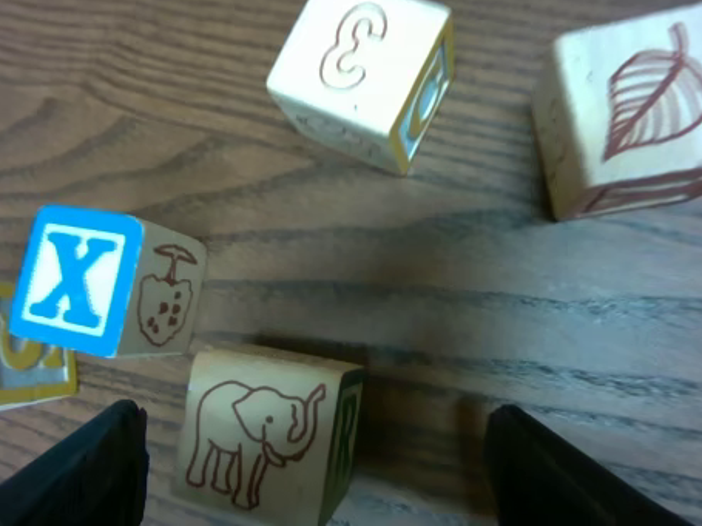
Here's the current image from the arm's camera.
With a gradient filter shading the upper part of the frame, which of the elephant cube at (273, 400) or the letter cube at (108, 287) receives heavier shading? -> the letter cube
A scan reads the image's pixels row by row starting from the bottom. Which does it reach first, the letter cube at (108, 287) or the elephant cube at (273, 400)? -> the elephant cube
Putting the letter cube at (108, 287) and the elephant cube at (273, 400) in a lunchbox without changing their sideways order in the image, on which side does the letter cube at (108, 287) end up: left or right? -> left
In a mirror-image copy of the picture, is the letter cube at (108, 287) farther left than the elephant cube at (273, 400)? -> no
